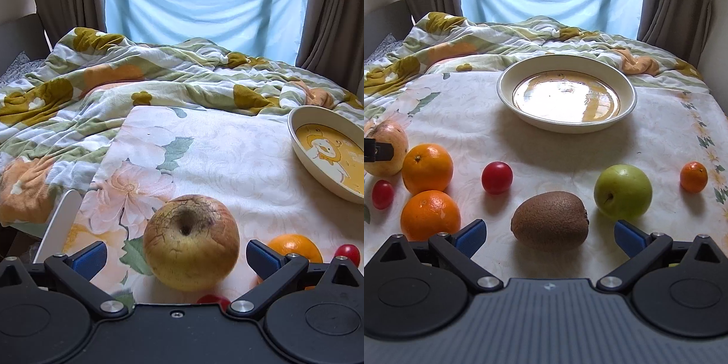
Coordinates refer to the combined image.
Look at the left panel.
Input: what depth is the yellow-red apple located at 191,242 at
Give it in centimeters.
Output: 13.5 centimeters, roughly.
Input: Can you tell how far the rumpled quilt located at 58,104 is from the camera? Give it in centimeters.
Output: That's 71.4 centimeters.
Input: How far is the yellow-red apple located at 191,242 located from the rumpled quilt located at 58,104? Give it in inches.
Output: That's roughly 32.3 inches.
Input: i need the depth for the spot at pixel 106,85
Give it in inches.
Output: Looks like 27.9 inches.
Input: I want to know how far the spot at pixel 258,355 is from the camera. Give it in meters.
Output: Approximately 0.039 meters.
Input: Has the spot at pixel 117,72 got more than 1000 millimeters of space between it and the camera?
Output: No
